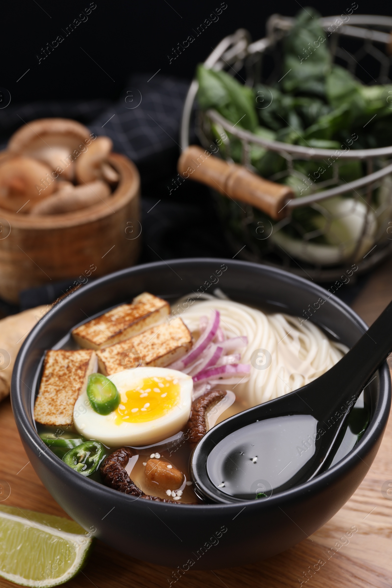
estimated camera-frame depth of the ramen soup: 37.9 cm
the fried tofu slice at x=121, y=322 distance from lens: 41.2 cm
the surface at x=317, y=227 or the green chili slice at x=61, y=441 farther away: the surface at x=317, y=227
